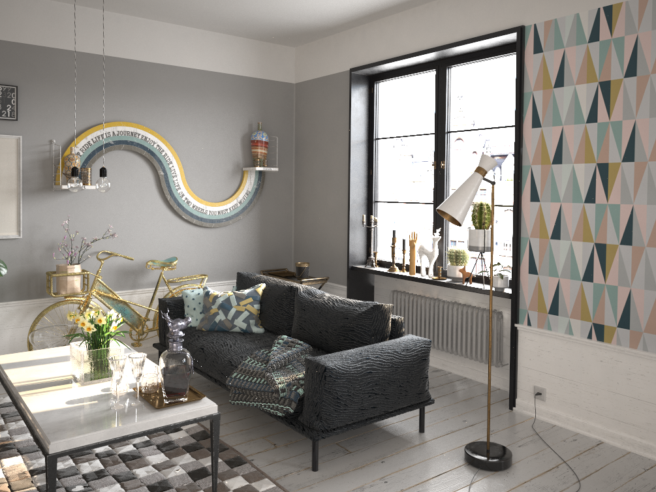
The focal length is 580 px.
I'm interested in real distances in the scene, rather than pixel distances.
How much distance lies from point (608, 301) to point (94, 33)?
441 cm

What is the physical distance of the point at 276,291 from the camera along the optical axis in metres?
4.43

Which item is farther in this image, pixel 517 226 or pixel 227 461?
pixel 517 226

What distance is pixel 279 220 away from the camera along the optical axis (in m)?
6.03

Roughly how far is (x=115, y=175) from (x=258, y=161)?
1.34 m

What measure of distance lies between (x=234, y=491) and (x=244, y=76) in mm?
3979

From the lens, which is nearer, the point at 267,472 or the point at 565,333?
the point at 267,472

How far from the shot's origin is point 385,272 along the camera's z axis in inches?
199

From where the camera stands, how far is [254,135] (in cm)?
562

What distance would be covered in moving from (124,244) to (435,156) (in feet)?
9.15

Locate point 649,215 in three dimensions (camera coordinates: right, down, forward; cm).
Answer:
(183, -18, 328)

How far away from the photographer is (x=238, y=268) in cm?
579

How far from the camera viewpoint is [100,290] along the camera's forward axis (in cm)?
480

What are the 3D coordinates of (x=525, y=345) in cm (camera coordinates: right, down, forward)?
(134, 67, 398)

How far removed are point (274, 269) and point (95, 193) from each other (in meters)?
1.92

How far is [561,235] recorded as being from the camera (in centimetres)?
371

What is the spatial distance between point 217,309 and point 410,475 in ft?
6.56

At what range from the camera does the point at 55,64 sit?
4598 millimetres

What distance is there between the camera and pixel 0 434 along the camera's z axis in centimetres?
352

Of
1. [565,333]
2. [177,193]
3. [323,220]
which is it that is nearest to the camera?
[565,333]

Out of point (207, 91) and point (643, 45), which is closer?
point (643, 45)

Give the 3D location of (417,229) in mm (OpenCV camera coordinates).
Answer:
(7284, -1365, 47045)

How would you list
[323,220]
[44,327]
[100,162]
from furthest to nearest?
[323,220] > [100,162] > [44,327]
